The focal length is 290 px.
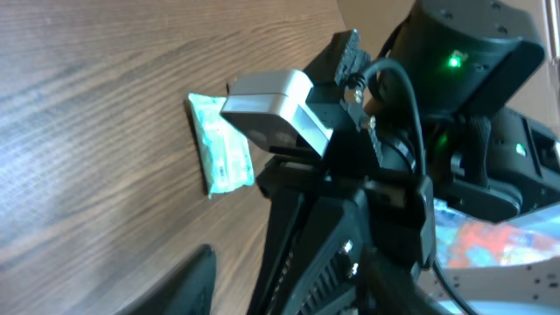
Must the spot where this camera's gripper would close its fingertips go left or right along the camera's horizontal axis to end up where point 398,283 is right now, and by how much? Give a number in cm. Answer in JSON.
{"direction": "right", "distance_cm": 2.9}

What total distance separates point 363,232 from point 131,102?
0.929ft

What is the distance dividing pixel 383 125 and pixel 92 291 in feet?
0.93

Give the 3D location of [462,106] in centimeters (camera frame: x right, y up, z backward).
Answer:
(10.8, 3.1, -16.8)

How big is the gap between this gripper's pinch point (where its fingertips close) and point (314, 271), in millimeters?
37

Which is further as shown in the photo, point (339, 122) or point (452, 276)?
point (452, 276)

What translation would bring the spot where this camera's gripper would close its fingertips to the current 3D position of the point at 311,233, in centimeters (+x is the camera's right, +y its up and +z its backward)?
(1.5, -0.1, -3.7)

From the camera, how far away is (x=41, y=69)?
25.2 centimetres

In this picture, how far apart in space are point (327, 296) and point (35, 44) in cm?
31.7

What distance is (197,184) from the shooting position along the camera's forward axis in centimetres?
35.9

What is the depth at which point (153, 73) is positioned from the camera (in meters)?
0.34

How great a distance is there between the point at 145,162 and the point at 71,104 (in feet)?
0.28

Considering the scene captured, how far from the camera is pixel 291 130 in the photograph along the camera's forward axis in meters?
0.12

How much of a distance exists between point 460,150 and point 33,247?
1.074ft

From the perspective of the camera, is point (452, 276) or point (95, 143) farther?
point (452, 276)

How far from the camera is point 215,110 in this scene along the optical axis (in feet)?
1.21

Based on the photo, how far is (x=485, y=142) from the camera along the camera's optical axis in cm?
17.1

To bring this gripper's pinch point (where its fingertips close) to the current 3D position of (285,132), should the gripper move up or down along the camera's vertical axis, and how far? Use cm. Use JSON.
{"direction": "up", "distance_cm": 4.5}

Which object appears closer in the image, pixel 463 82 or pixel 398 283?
pixel 398 283

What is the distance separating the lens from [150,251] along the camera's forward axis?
29.9 cm

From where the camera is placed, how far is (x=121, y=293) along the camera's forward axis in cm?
27.1

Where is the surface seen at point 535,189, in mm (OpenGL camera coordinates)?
(156, -19, -172)

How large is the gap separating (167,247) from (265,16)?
44.0 centimetres

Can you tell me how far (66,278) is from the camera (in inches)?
9.50

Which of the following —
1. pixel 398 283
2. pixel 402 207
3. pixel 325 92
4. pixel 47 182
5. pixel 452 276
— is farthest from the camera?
pixel 452 276

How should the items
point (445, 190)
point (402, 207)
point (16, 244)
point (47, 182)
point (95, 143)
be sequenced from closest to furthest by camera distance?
1. point (402, 207)
2. point (445, 190)
3. point (16, 244)
4. point (47, 182)
5. point (95, 143)

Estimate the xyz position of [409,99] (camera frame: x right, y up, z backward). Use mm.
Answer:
(71, 33, -157)
